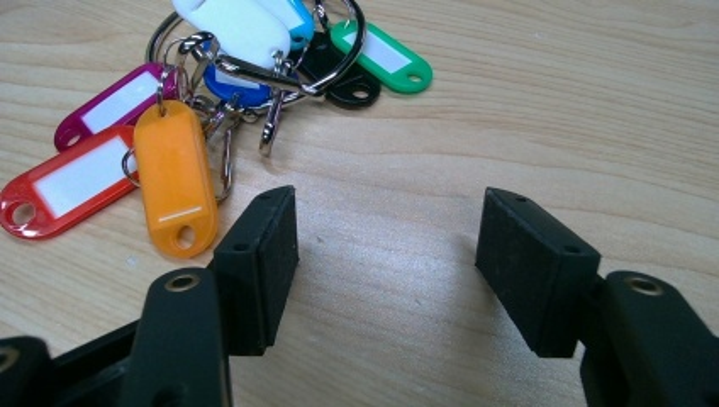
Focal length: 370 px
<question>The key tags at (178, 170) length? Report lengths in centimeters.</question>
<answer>4.7 cm</answer>
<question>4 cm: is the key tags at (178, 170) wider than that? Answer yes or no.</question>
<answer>no</answer>
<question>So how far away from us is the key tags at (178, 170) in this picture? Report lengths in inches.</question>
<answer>4.2 in</answer>
